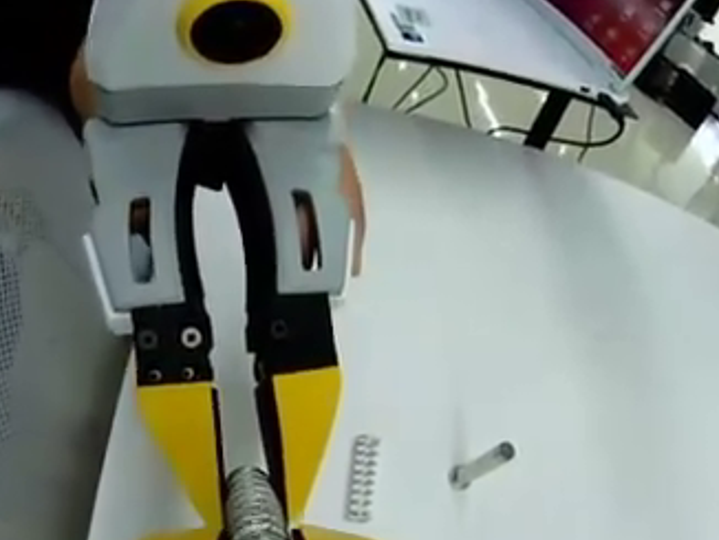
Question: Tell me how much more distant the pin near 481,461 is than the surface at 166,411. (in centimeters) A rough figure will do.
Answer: 13 centimetres.

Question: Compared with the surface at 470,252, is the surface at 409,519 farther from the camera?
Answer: No.

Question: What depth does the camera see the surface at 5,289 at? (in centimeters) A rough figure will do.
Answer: 20 centimetres.

